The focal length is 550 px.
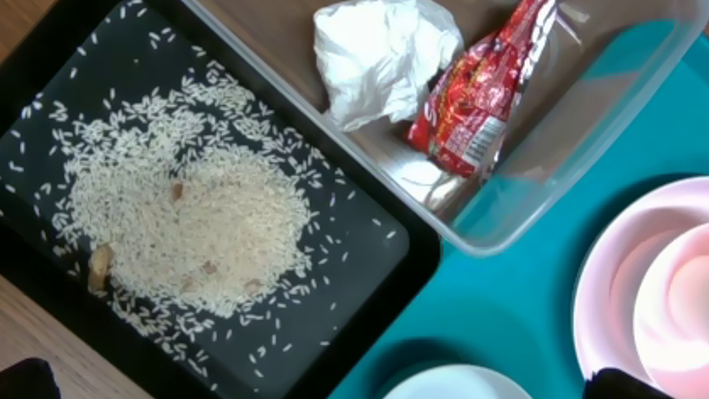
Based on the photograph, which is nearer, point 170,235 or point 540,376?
point 170,235

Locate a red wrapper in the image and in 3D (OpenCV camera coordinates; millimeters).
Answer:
(491, 78), at (84, -75, 343)

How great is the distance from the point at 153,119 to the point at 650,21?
0.30m

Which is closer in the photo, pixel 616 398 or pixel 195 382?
pixel 616 398

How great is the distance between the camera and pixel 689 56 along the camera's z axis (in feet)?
1.27

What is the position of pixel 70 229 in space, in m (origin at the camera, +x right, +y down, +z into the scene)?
(-0.183, 0.019, 0.343)

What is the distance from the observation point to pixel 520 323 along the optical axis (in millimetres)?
383

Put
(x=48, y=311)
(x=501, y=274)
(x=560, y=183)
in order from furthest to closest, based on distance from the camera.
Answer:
(x=501, y=274), (x=48, y=311), (x=560, y=183)

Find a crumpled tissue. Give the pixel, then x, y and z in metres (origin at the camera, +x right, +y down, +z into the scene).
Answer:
(376, 51), at (0.012, -0.086, 0.318)

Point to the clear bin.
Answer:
[593, 44]

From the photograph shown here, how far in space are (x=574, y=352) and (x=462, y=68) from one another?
210 millimetres

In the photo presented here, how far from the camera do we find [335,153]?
1.179 ft

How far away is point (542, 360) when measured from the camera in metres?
0.39

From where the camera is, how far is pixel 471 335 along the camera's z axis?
1.245 ft

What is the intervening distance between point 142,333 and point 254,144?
14.4cm

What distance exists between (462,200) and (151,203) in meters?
0.20

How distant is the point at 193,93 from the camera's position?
13.75 inches

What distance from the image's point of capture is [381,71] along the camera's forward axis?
1.058 feet

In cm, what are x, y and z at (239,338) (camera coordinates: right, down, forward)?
(-7.7, 9.2, 36.1)

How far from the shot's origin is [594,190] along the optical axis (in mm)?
385
